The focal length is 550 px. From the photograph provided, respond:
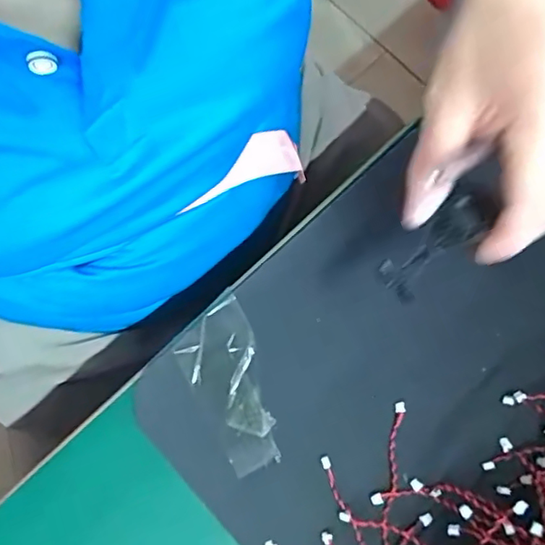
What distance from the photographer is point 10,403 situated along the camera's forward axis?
44.8cm

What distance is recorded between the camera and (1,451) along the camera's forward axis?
3.391 feet

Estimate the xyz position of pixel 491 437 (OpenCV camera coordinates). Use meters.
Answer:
(0.117, 0.088, 0.295)

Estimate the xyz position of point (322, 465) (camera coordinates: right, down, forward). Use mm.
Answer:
(26, 102, 290)

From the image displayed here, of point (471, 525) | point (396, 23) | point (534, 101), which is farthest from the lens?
point (396, 23)

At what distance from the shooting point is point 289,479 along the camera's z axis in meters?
0.29

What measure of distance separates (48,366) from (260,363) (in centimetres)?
22.5

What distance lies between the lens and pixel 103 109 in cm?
24.3

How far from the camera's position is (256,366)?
1.000 ft

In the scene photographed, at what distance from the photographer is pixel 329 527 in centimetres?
28.2

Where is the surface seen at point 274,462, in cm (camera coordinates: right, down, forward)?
(0.1, 10.1, 29.3)

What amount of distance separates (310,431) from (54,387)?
0.24 m

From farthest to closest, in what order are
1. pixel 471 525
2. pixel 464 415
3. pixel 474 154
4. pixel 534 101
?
1. pixel 464 415
2. pixel 471 525
3. pixel 474 154
4. pixel 534 101

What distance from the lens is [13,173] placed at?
0.758ft

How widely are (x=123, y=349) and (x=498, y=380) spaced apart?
0.28 metres

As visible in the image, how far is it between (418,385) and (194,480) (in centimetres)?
13.1

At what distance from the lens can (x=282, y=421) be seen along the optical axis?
298mm

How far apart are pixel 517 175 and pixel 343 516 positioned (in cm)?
18.4

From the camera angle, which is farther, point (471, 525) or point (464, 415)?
point (464, 415)

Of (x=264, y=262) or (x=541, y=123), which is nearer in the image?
(x=541, y=123)

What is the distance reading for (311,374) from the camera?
304 millimetres

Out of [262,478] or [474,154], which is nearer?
[474,154]

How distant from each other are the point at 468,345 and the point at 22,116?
252 mm
